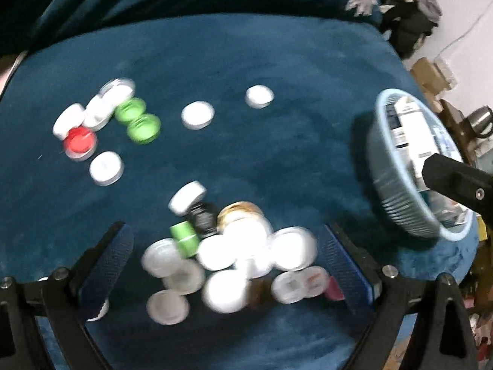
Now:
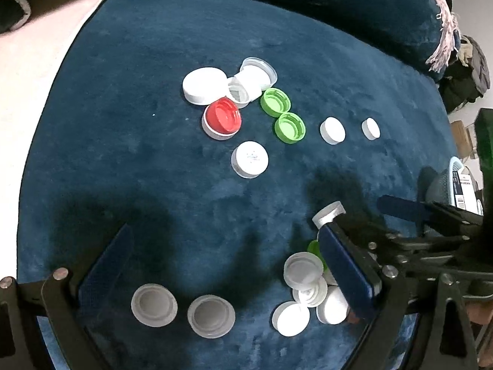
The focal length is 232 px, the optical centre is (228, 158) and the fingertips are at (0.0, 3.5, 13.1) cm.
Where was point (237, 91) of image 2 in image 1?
[95, 116]
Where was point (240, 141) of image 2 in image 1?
[96, 155]
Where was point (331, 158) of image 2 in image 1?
[198, 142]
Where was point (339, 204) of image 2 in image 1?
[197, 184]
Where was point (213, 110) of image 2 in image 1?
[69, 139]
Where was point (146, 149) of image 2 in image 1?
[37, 184]
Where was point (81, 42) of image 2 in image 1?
out of view
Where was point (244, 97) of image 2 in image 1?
[101, 118]
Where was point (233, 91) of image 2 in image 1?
[93, 116]
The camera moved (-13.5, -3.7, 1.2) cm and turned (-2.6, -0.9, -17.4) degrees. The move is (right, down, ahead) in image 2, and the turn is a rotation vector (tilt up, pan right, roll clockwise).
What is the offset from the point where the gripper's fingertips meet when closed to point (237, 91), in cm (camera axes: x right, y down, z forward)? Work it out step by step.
In image 1: (95, 116)
Lens distortion: too large to triangulate
Depth by eye ~ 21.5 cm
Right of the camera ~ 0.9 cm
Down from the camera ~ -6.4 cm
Offset = (right, down, depth) - fingertips = (0.9, -6.4, 21.5) - (0.0, 3.5, 13.1) = (0.9, -9.9, 8.4) cm
Between the fingers? no
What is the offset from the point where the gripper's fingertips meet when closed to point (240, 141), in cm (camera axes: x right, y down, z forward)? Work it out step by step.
In image 1: (96, 155)
Lens distortion: too large to triangulate
Depth by eye ~ 21.1 cm
Right of the camera = (x - centre x) * depth / focal length = (240 - 228) * 21.1 / 232 = 1.1 cm
Down from the camera = (y - centre y) * depth / focal length = (141 - 158) * 21.1 / 232 = -1.5 cm
Offset = (right, down, depth) - fingertips = (1.1, -1.5, 21.1) - (0.0, 3.5, 13.1) = (1.1, -5.0, 8.0) cm
Between the fingers? no
